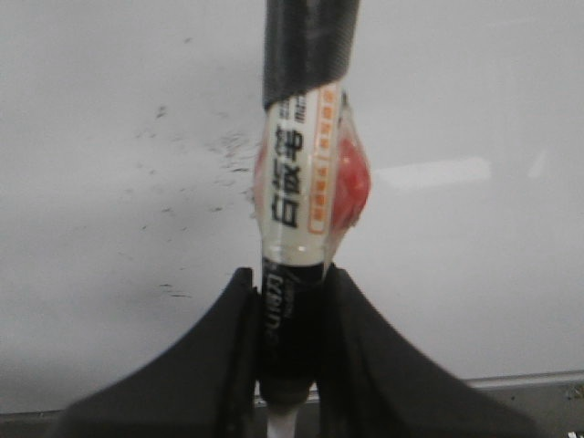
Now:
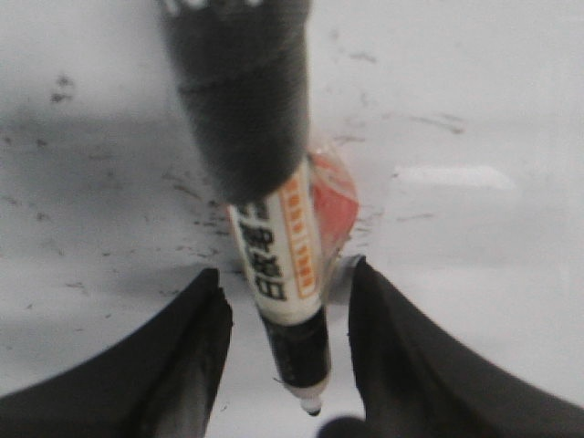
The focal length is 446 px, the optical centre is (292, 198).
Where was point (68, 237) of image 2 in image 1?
[165, 182]
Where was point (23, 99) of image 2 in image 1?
[149, 115]
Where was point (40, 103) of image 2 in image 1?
[155, 116]
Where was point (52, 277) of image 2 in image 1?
[156, 207]
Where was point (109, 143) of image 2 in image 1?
[183, 131]
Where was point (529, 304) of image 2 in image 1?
[397, 194]
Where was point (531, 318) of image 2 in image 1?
[403, 203]
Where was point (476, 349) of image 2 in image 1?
[383, 229]
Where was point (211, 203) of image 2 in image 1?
[229, 155]
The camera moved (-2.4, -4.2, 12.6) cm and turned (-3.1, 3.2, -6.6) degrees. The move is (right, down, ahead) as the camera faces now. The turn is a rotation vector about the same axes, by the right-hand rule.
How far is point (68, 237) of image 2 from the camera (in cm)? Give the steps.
Match in image 1: (165, 182)
Lens distortion: small
With the camera's turn undone = (165, 182) rotated by (3.1, -3.2, 6.6) degrees = (141, 141)
Disparity in y = 141 - 237 = -96 px
Pixels from centre = 141 - 198 = -57 px
Depth = (focal length × move down - pixels from centre × move ahead) / disparity = (446 × (-4.2) - (-57) × 12.6) / (-96) = (-1873.2 - (-718.2)) / (-96) = -1155 / (-96) = 12.0 cm
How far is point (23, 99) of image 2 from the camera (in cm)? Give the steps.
Match in image 1: (149, 115)
Lens distortion: small
With the camera's turn undone = (149, 115) rotated by (3.1, -3.2, 6.6) degrees = (131, 70)
Disparity in x = 131 - 23 = 108 px
Pixels from centre = 131 - 292 = -161 px
Depth = (focal length × move right - pixels from centre × move ahead) / disparity = (446 × (-2.4) - (-161) × 12.6) / 108 = (-1070.4 - (-2028.6)) / 108 = 958.2 / 108 = 8.9 cm
